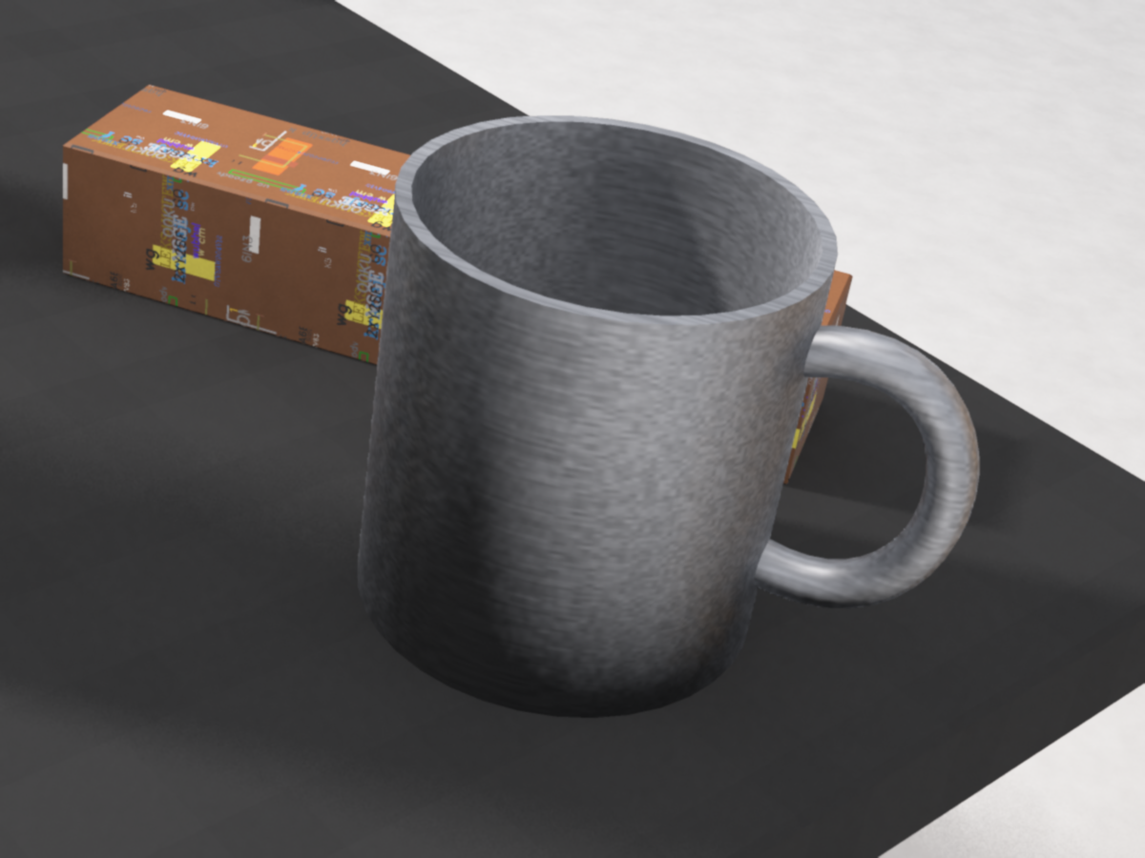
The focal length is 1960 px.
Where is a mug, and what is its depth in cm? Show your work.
Position in the image: (610, 435)
Edges: (374, 396), (978, 457)
Size in pixels = √((978 − 374)² + (457 − 396)²) = 607 px
Real size ≈ 11.6 cm
Distance = focal length × real size / size in pixels = 1960 × 11.6 / 607 = 37.5 cm
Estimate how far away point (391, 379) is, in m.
0.372
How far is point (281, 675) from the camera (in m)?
0.383
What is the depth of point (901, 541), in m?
0.383
